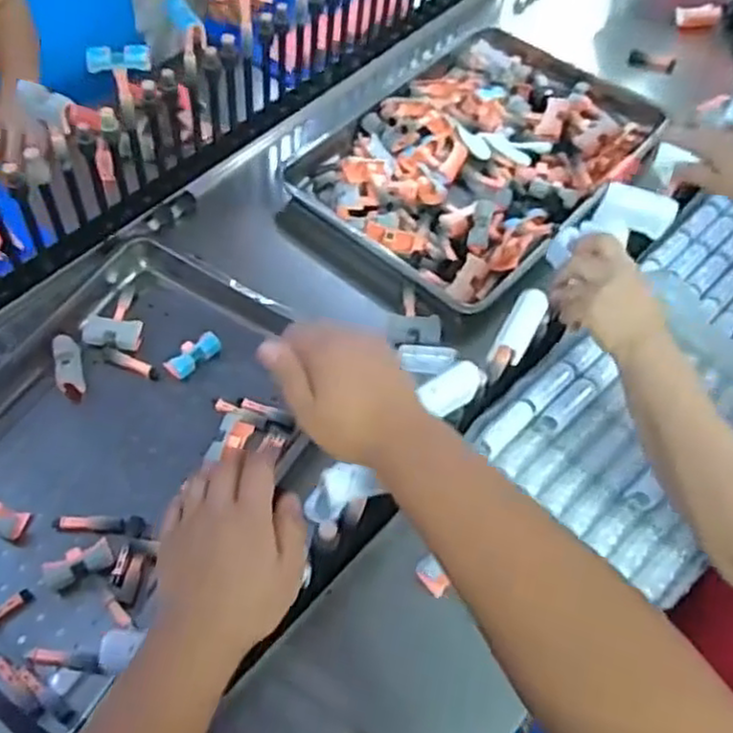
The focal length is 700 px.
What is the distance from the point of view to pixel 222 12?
1.359m

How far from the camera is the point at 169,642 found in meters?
0.431

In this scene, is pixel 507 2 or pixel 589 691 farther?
pixel 507 2

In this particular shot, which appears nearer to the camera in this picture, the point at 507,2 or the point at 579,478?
the point at 579,478

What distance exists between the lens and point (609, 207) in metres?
0.837

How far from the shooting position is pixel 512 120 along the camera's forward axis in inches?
49.70

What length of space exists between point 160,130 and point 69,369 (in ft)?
1.339

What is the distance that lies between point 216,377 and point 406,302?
304mm

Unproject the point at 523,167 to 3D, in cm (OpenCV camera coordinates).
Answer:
(25.3, -32.9, 123.0)

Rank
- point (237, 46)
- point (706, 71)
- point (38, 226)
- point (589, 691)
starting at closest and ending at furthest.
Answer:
point (589, 691) < point (38, 226) < point (237, 46) < point (706, 71)

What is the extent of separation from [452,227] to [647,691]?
819 millimetres

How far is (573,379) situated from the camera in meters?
0.930

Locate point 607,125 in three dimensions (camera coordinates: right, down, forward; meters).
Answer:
(0.399, -0.404, 1.273)

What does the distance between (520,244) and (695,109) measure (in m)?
0.535

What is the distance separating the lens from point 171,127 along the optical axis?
1.073 m

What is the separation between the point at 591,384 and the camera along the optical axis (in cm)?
92.9

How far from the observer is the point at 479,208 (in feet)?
3.632

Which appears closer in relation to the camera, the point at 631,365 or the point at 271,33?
the point at 631,365

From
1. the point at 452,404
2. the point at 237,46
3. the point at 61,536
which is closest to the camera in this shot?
the point at 452,404

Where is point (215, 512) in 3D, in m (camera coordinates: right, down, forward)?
(-0.109, 0.104, 0.484)

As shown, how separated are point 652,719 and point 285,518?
246mm

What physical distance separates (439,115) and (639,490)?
2.278 feet

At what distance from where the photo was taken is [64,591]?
2.478 feet
